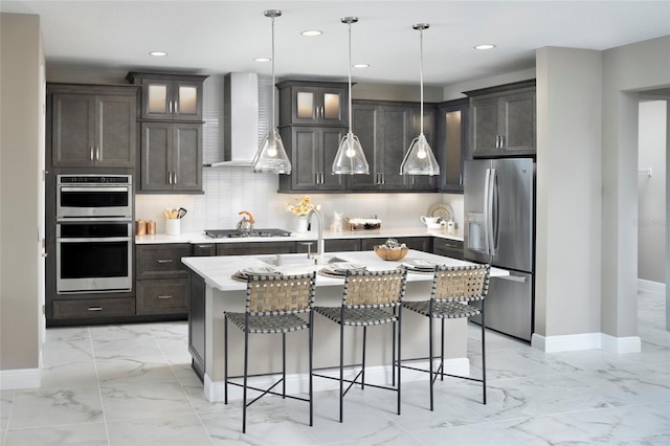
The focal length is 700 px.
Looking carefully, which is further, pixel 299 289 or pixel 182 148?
pixel 182 148

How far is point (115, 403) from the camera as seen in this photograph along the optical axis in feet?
15.2

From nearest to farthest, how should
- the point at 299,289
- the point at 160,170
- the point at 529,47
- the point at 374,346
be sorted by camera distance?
the point at 299,289, the point at 374,346, the point at 529,47, the point at 160,170

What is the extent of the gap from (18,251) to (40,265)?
0.74 ft

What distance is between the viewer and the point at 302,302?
13.9 ft

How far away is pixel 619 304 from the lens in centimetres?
614

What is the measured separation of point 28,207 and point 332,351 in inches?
93.6

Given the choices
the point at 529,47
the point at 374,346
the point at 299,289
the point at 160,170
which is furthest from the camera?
the point at 160,170

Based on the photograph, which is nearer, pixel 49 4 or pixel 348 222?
pixel 49 4

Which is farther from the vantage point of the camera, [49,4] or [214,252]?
[214,252]

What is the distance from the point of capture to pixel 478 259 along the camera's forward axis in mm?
6914

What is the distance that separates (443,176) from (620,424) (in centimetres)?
443

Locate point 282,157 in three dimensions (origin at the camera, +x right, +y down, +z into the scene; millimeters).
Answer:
(-359, -444, 4754)

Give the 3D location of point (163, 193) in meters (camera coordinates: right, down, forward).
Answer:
(-1.79, -0.31, 7.34)

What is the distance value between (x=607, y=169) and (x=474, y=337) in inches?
76.9

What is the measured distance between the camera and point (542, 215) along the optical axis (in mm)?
6125

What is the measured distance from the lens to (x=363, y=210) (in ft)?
28.0

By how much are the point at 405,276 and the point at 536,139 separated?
2.45m

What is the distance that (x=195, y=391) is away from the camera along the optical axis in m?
4.90

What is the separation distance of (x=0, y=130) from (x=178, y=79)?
264 cm

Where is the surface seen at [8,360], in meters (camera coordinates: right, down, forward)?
(-2.30, 0.97, 4.95)

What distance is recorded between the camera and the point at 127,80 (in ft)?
24.2

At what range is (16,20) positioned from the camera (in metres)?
4.89
